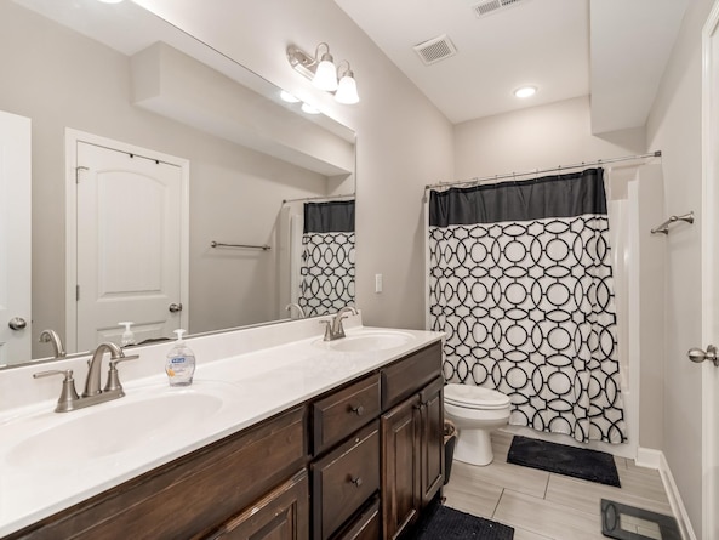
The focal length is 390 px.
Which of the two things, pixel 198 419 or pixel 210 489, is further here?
pixel 198 419

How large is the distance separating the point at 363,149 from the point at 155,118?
126cm

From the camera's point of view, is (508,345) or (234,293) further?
(508,345)

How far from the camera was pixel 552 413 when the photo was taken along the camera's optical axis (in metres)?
2.60

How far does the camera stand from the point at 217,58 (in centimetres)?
144

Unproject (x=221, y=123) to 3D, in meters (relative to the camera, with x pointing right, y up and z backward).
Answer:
(-0.53, 0.56, -1.46)

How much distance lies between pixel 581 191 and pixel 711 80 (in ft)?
3.92

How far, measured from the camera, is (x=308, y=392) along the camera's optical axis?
1032 millimetres

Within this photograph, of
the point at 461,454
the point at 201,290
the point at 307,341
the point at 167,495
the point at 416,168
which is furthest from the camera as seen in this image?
the point at 416,168

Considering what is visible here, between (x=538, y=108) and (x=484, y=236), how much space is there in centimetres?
133

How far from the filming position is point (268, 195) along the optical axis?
169 cm

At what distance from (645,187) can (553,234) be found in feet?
1.84

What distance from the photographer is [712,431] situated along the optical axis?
1.29 meters

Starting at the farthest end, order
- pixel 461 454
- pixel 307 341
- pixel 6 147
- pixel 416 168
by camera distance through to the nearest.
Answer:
1. pixel 416 168
2. pixel 461 454
3. pixel 307 341
4. pixel 6 147

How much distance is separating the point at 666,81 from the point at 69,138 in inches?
108

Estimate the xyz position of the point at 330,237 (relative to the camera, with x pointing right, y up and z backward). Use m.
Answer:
(-0.16, 0.17, -2.08)

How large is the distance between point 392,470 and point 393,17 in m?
2.27

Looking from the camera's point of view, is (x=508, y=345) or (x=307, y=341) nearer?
(x=307, y=341)

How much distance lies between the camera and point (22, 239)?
0.94m

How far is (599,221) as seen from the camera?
2.43m

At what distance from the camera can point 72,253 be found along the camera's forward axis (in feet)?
3.42

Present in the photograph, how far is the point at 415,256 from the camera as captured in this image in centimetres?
290

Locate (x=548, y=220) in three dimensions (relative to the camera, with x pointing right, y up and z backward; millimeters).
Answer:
(1227, 323, -2568)
